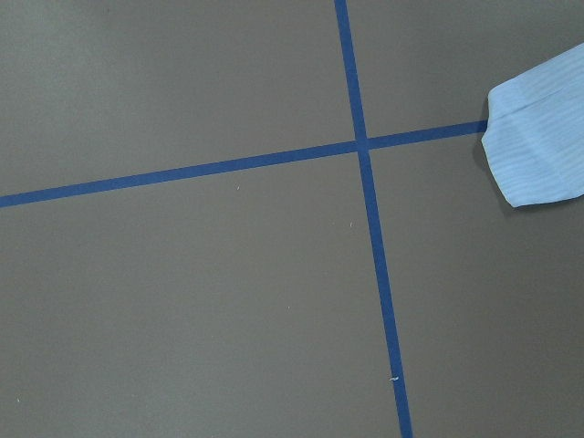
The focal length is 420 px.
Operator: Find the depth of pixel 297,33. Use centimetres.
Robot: Around 37.8 centimetres
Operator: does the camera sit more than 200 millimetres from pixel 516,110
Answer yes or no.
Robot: Yes
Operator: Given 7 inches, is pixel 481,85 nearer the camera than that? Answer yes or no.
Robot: No
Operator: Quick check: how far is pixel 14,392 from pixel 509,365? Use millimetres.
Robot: Around 444 millimetres
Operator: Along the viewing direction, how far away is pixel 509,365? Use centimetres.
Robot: Around 36.2 centimetres
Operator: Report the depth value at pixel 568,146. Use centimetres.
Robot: Around 35.8 centimetres
